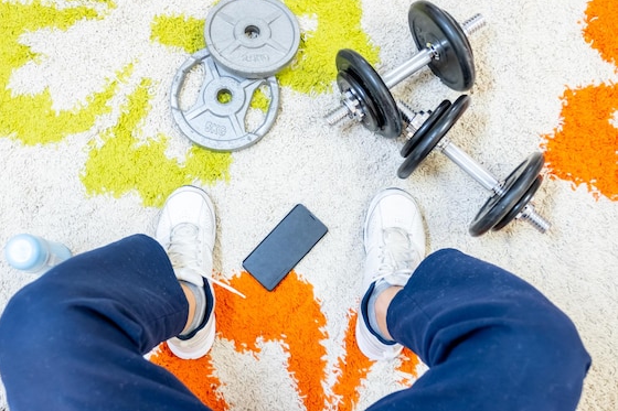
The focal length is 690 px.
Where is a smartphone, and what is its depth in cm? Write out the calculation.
Pixel: (285, 247)
Endpoints: (255, 278), (313, 215)
Size in pixels = sqrt((313 - 255)**2 + (278 - 215)**2) = 86 px
True size ~ 15.8 cm
Depth = focal length * true size / size in pixels = 690 * 15.8 / 86 = 126.8 cm
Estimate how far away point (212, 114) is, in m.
1.295
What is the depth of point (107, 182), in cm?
128.6
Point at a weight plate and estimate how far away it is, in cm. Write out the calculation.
Pixel: (221, 106)
Endpoints: (172, 83), (269, 129)
Size in pixels = sqrt((269 - 172)**2 + (129 - 83)**2) = 107 px
True size ~ 20.2 cm
Depth = focal length * true size / size in pixels = 690 * 20.2 / 107 = 130.3 cm
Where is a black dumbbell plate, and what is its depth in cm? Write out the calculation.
Pixel: (445, 44)
Endpoints: (417, 1), (469, 88)
Size in pixels = sqrt((469 - 417)**2 + (88 - 1)**2) = 101 px
True size ~ 17.2 cm
Depth = focal length * true size / size in pixels = 690 * 17.2 / 101 = 117.5 cm
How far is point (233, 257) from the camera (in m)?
1.271
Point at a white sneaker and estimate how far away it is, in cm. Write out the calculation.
Pixel: (387, 258)
Endpoints: (372, 357), (401, 190)
Size in pixels = sqrt((401 - 372)**2 + (357 - 190)**2) = 169 px
True size ~ 30.4 cm
Depth = focal length * true size / size in pixels = 690 * 30.4 / 169 = 124.1 cm
